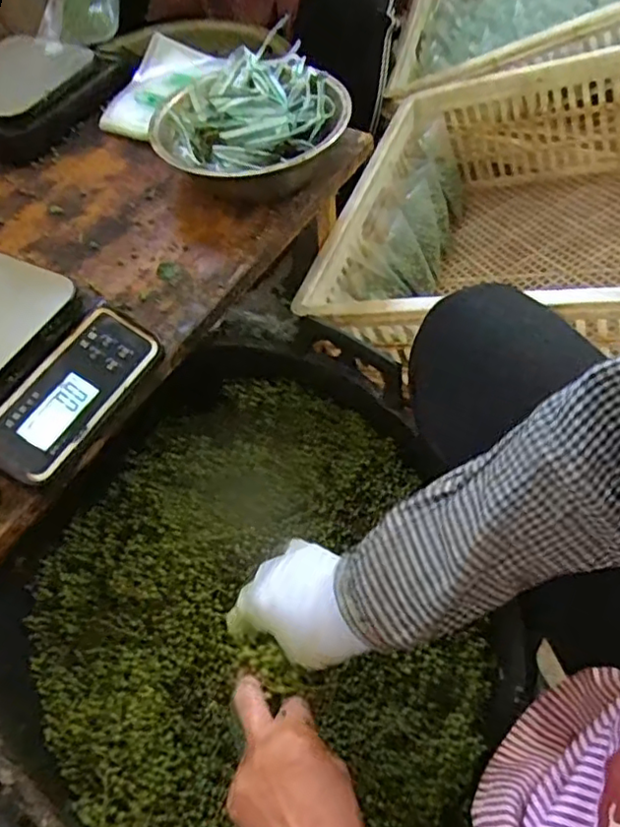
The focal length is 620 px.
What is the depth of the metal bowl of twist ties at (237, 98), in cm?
62.8
